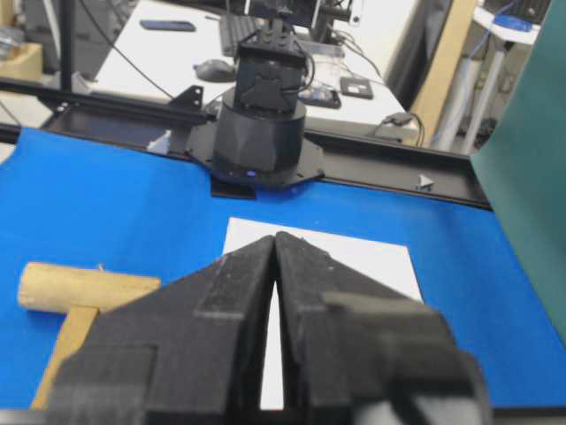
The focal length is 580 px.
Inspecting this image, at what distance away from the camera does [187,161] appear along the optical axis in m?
0.743

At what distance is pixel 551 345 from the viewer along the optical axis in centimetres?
56.2

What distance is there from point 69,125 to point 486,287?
0.571m

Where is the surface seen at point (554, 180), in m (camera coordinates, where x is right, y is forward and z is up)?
(0.293, 0.611, 0.043)

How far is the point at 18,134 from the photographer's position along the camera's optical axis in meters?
0.741

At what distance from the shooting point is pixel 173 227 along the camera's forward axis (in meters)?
0.614

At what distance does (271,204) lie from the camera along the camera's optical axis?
2.252ft

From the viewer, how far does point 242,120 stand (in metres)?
0.654

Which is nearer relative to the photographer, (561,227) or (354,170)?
(561,227)

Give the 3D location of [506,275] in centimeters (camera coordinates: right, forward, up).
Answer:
(25.7, 65.1, -6.2)

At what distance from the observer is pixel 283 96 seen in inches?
25.05

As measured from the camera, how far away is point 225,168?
0.687 m

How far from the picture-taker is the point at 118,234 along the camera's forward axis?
589mm

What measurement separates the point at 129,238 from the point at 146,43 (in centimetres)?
73.8

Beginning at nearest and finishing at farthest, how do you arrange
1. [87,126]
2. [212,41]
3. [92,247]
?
1. [92,247]
2. [87,126]
3. [212,41]

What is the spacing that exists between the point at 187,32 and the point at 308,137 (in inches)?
24.23

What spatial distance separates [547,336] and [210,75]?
0.738 metres

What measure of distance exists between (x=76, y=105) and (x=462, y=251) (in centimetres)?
57.0

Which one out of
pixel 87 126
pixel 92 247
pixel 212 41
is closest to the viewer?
pixel 92 247

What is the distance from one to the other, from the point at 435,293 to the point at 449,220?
0.523 ft

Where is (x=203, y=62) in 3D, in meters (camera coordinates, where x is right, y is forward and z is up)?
(-0.143, 1.086, 0.299)

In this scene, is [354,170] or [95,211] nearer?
[95,211]
